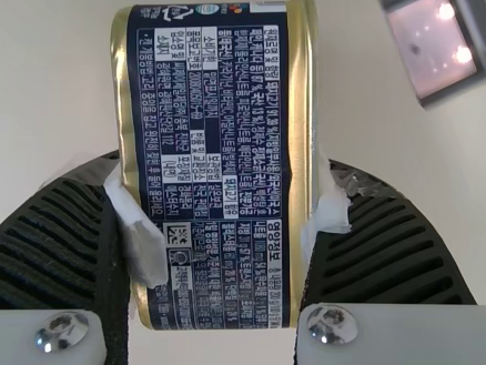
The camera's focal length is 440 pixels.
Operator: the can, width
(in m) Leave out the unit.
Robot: 0.046
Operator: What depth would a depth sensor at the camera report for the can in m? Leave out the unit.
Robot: 0.099
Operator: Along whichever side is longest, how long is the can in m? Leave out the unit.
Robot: 0.080
